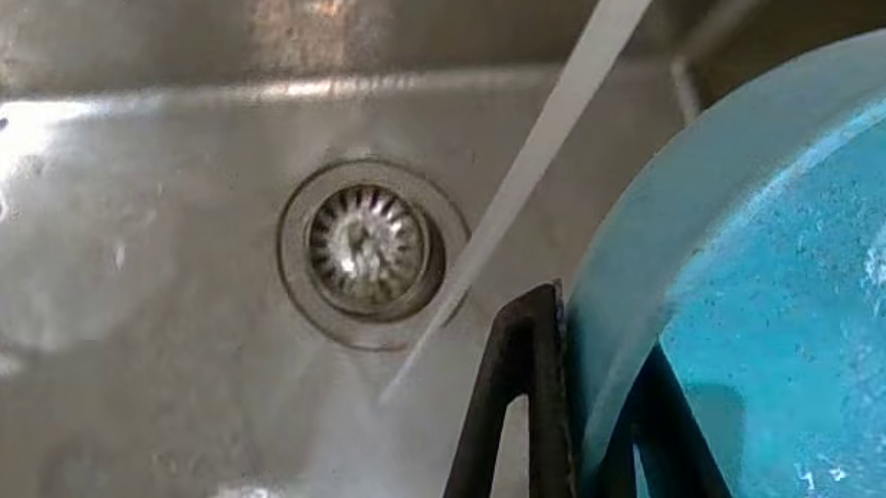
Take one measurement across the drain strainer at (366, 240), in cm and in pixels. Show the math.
Physical size ~ 10.7 cm
Edges: (321, 330), (403, 168)
Size in the image = sqrt((403 - 321)**2 + (330 - 168)**2) = 182 px
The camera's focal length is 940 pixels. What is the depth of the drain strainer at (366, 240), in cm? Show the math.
Depth = focal length * physical size / size in the image = 940 * 10.7 / 182 = 55.3 cm
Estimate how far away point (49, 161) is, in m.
0.480
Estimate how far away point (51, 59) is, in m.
0.450
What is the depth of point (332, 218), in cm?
52.8
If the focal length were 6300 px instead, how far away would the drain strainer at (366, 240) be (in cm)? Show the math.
Depth = focal length * physical size / size in the image = 6300 * 10.7 / 182 = 370.4 cm
